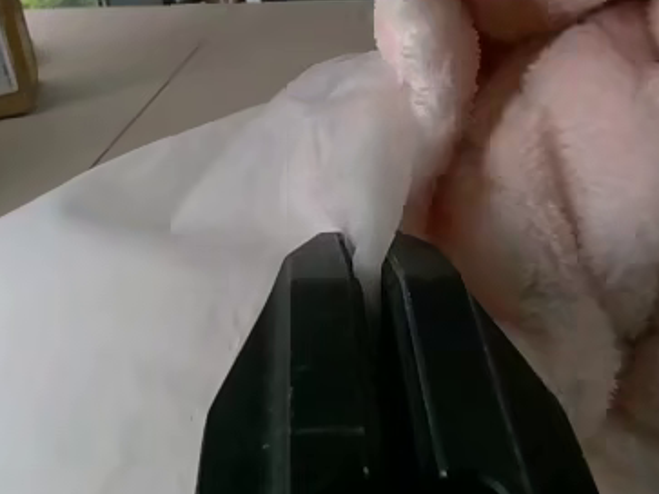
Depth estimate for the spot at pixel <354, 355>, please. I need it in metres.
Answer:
About 0.068 m from the camera.
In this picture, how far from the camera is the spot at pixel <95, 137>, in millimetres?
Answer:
Depth: 445 mm.
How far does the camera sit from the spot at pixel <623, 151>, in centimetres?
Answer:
Close to 8.5 cm.
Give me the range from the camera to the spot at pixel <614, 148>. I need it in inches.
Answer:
The spot at pixel <614, 148> sits about 3.4 in away.
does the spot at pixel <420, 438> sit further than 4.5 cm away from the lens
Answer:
Yes.
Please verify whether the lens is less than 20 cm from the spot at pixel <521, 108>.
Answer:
Yes.
